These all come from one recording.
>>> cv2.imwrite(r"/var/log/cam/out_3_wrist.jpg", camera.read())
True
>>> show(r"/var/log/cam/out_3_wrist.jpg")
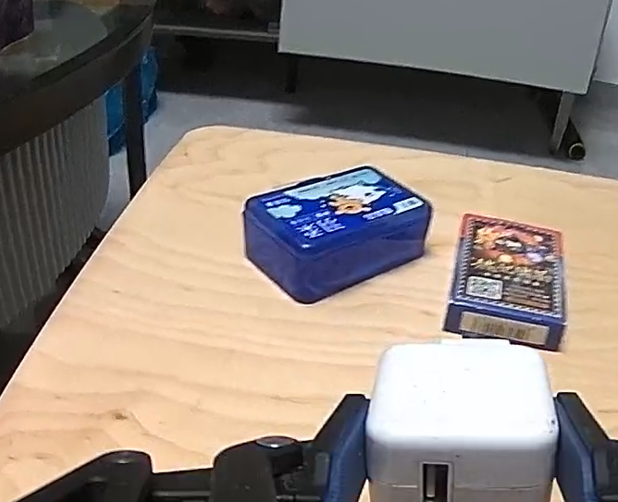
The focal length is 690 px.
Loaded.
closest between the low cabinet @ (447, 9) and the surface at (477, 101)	the low cabinet @ (447, 9)
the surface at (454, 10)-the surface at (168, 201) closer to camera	the surface at (168, 201)
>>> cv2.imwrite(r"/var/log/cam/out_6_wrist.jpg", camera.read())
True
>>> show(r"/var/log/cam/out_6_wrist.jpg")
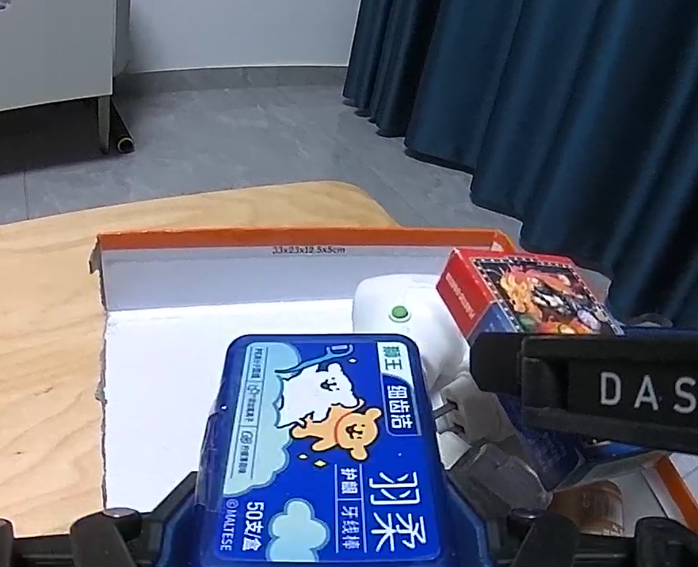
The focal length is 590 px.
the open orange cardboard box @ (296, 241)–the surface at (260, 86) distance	1.580 m
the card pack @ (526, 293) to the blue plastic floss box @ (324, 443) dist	0.123 m
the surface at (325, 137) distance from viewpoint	1.536 m
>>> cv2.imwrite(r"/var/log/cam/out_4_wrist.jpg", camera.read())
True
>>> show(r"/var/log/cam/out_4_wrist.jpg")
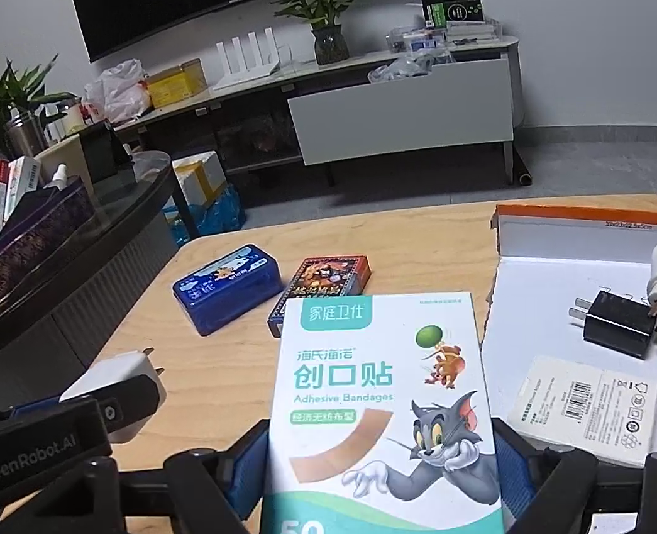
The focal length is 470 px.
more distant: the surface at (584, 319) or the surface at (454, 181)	the surface at (454, 181)
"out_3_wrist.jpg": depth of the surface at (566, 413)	0.130 m
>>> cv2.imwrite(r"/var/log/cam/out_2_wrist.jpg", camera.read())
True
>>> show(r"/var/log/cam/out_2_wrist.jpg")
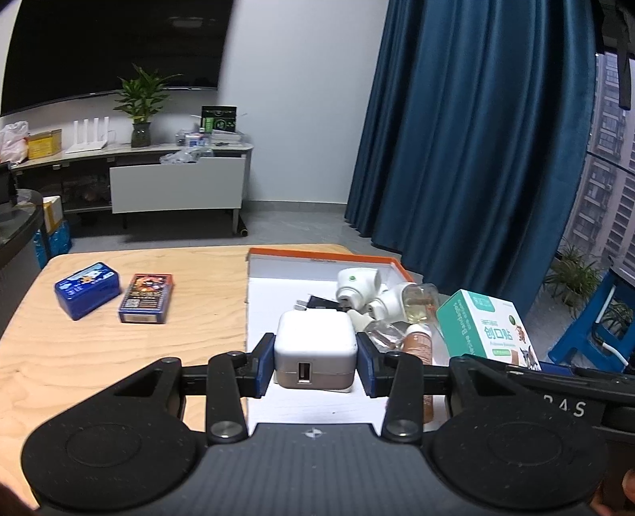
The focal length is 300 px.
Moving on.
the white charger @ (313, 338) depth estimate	0.136 m
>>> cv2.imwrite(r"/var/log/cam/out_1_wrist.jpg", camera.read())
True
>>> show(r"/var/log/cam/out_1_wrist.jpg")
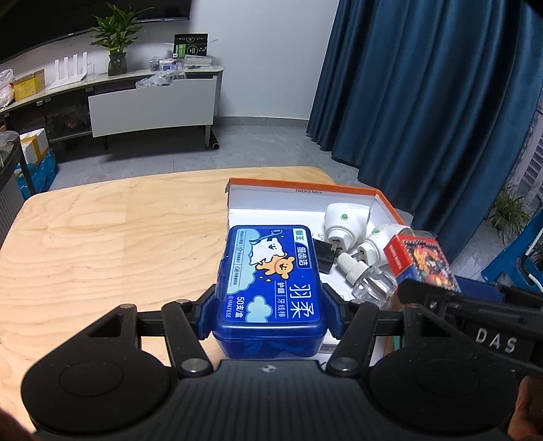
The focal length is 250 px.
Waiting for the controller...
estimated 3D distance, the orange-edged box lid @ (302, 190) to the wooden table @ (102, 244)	0.268 m
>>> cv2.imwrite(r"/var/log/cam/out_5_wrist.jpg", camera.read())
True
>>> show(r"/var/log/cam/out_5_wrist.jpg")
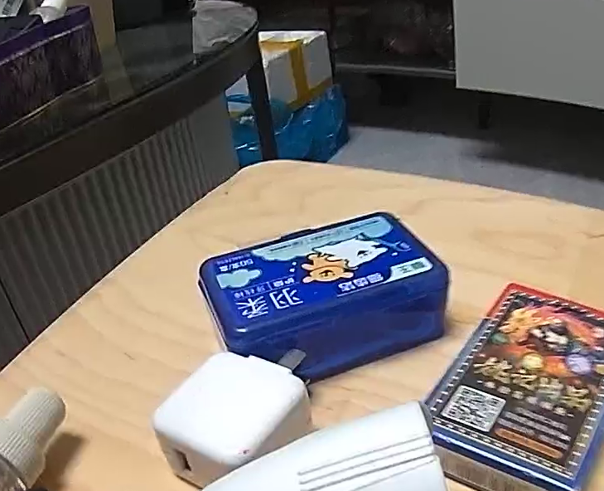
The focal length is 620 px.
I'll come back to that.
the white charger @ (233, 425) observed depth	0.180 m
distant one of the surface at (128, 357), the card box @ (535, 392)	the surface at (128, 357)
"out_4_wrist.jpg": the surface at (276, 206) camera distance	1.642 m
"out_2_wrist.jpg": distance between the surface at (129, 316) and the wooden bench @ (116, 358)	0.061 m
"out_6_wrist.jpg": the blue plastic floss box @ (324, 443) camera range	0.142 m
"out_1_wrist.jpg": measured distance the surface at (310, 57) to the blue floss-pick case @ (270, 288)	1.772 m
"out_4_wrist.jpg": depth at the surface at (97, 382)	0.186 m
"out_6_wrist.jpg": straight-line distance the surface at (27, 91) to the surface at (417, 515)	1.156 m
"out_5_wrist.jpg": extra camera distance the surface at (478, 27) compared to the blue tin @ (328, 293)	0.837 m
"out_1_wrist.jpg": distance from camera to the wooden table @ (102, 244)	0.256 m
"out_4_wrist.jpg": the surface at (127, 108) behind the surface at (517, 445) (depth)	1.423 m
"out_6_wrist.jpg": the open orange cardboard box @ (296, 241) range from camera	0.298 m
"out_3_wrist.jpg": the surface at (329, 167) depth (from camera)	0.474 m
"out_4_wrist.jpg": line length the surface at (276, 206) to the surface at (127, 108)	0.669 m
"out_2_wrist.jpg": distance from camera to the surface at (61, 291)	0.276 m
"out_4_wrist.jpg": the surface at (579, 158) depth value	1.460 m
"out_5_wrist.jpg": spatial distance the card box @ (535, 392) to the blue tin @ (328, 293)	0.082 m
